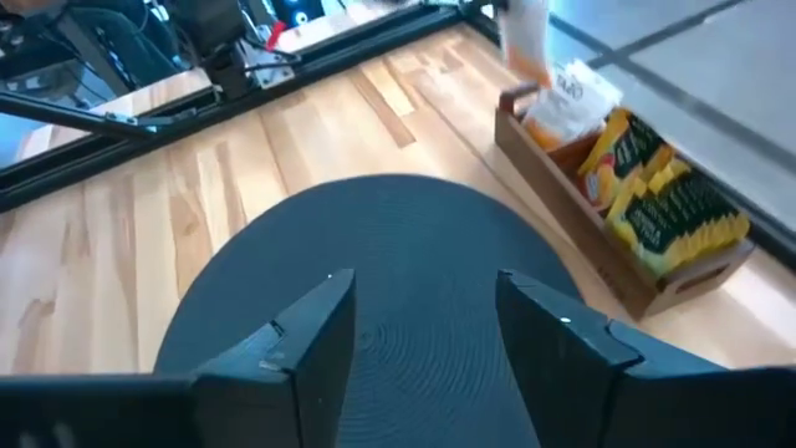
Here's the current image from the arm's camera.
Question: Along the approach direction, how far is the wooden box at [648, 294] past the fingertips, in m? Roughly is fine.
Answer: 0.16

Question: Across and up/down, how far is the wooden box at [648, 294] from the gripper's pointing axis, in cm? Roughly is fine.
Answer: 17 right, 10 down

